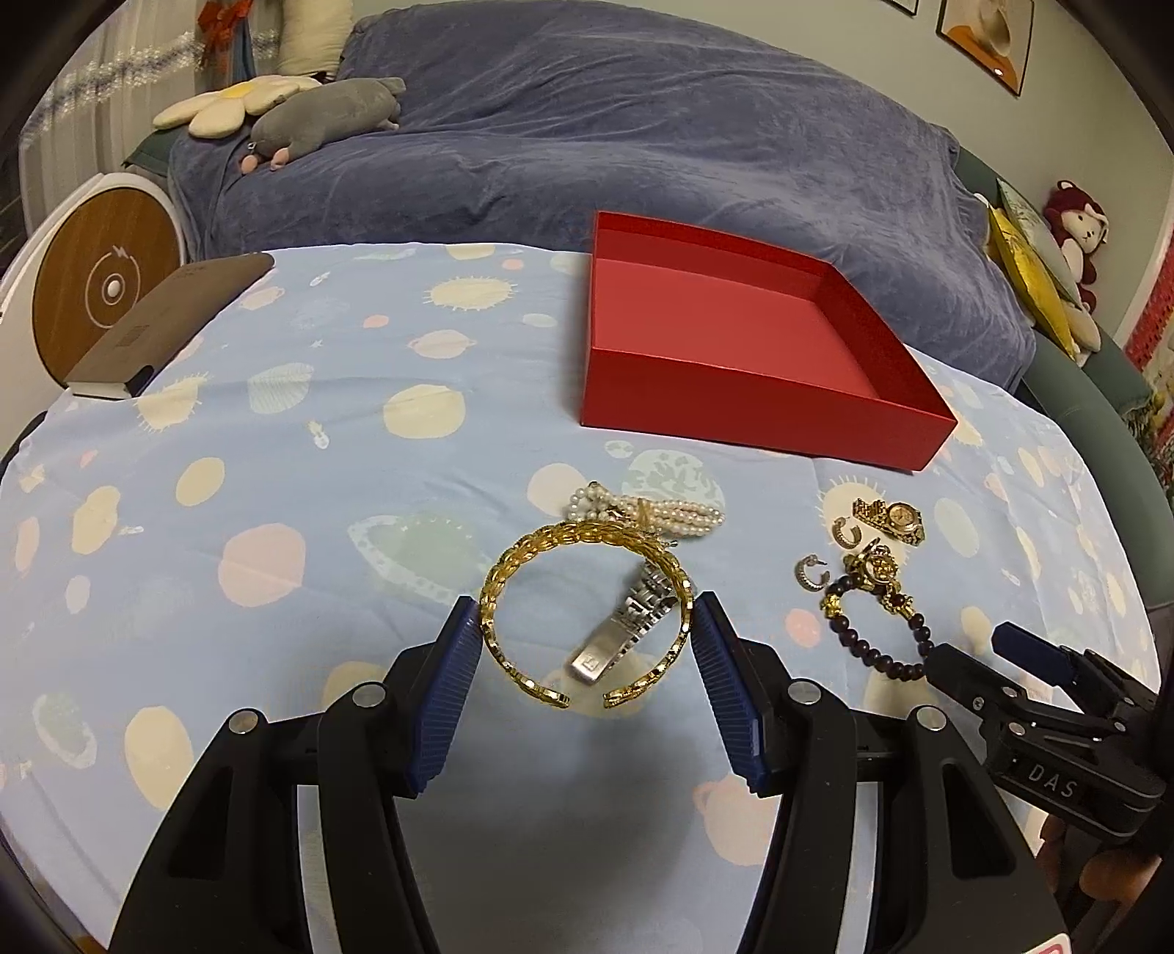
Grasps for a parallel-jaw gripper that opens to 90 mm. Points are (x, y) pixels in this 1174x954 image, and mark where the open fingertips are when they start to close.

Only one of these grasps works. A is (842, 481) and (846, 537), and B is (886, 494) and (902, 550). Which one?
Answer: B

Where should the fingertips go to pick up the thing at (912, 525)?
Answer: [[888, 493], [908, 553]]

